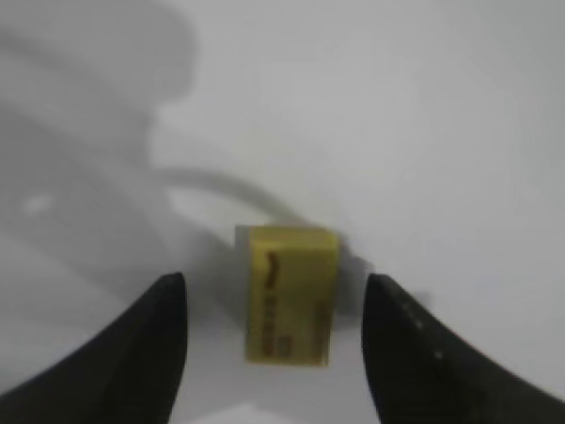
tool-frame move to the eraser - 0.3cm right, 1.2cm up, 0.5cm back
